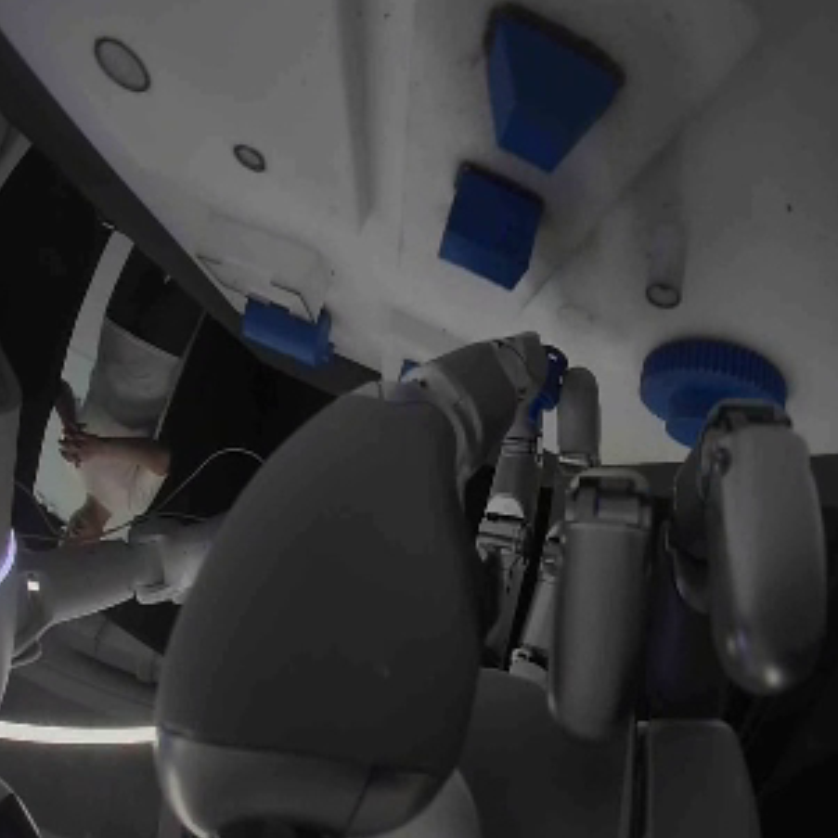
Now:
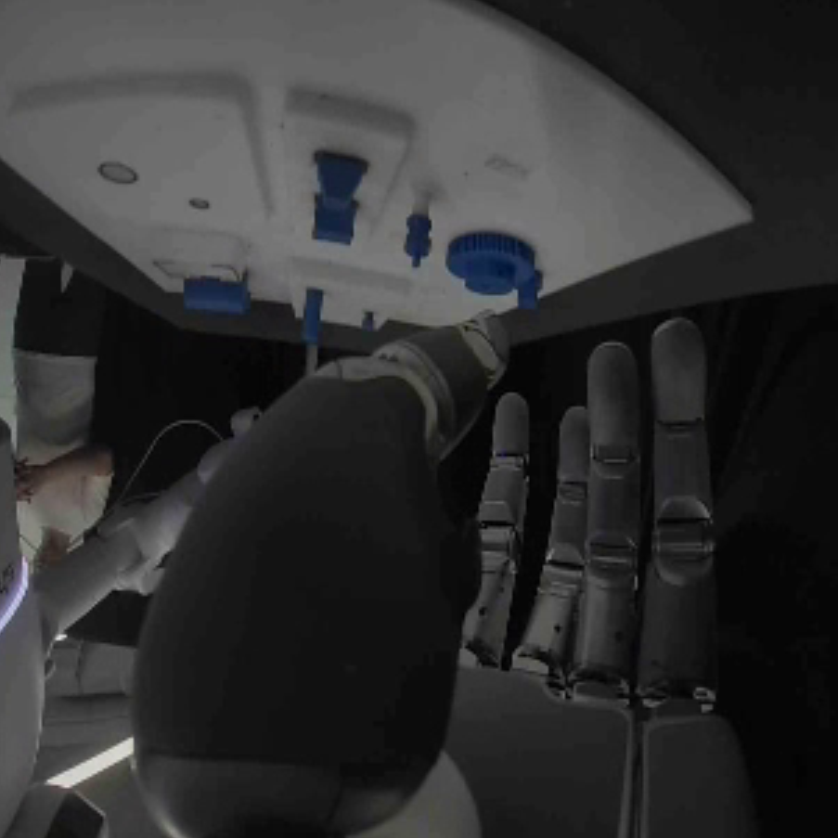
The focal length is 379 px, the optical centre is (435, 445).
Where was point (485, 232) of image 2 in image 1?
[721, 342]
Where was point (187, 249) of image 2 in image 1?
[243, 249]
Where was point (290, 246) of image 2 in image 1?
[392, 286]
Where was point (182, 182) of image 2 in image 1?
[218, 101]
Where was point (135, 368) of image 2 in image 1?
[214, 382]
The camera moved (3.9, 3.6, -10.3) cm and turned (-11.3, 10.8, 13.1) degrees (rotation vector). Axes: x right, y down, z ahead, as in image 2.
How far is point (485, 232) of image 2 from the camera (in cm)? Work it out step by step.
Match in image 1: (721, 342)
Lens distortion: too large to triangulate
Depth by eye: about 21.8 cm
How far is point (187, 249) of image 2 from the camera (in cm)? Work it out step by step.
Match in image 1: (243, 249)
Lens distortion: too large to triangulate
Depth by eye: about 23.4 cm
